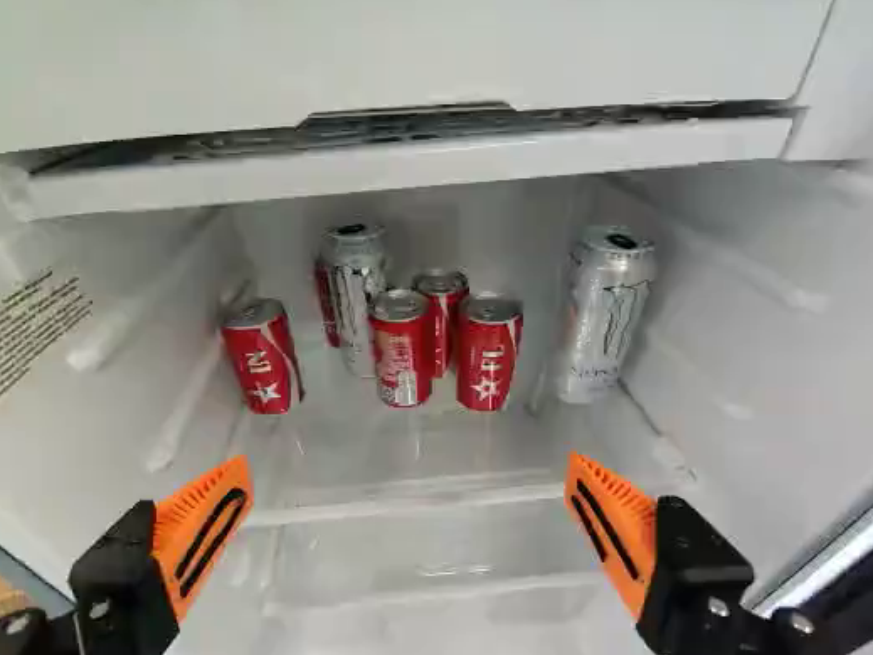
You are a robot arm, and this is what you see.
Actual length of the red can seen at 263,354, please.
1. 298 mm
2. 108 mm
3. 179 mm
2
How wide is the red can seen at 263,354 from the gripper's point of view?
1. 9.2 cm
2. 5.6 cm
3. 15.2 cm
2
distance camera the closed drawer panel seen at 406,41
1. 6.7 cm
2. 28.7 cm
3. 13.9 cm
3
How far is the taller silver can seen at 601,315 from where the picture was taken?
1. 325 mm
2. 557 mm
1
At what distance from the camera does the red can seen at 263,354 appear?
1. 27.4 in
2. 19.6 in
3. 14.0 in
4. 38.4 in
3
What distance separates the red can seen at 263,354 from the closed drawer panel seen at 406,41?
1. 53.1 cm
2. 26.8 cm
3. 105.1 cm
2
